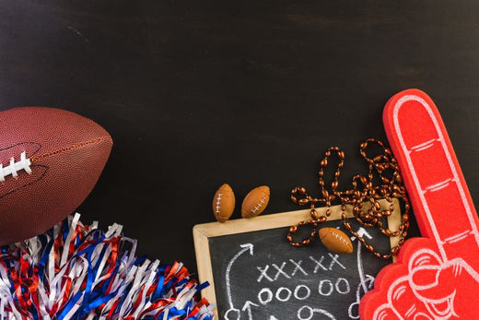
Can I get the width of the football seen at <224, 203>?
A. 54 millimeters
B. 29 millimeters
B

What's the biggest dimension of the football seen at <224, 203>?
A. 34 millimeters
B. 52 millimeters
B

